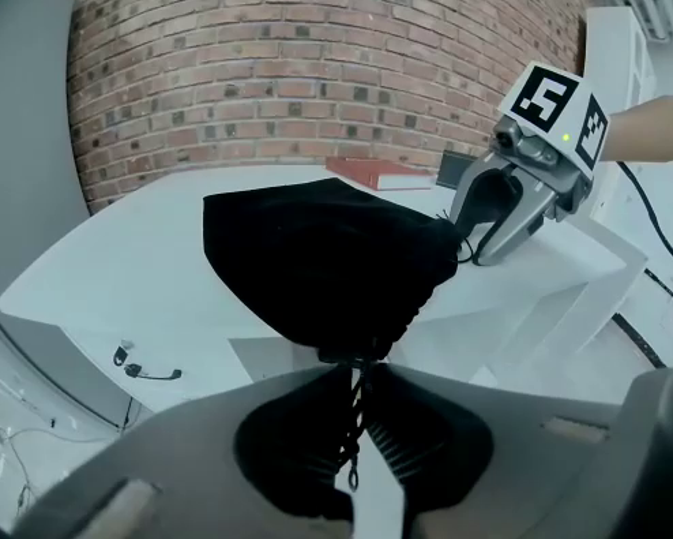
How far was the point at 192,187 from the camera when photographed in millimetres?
382

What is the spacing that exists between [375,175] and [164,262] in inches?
14.71

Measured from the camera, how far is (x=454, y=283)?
0.594 ft

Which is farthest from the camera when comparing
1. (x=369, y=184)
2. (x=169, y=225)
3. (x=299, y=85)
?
(x=299, y=85)

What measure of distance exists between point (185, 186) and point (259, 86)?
0.352 m

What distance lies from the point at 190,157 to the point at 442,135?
84.9 centimetres

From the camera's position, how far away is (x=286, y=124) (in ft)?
1.738

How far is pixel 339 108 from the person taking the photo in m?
0.520

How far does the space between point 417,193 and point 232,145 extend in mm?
554

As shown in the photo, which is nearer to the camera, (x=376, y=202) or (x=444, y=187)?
(x=376, y=202)

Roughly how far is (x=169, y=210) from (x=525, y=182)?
47.3 centimetres

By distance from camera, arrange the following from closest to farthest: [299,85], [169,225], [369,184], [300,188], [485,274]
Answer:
[485,274]
[169,225]
[300,188]
[369,184]
[299,85]

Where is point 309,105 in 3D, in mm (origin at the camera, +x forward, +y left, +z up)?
(505, 85, 479)

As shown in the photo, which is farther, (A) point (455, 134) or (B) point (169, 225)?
(A) point (455, 134)

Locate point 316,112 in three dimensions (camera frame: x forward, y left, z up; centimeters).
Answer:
(52.0, 6.5, 46.5)

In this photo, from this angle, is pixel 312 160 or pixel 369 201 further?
pixel 312 160

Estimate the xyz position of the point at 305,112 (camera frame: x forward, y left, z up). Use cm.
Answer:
(51.6, 9.7, 46.2)

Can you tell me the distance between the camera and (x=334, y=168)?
515mm

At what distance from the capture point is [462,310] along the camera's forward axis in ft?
0.521

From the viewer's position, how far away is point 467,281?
0.182m

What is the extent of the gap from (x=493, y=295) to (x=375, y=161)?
0.464 m

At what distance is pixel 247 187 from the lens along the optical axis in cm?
37.5

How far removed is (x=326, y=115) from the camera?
1.733ft
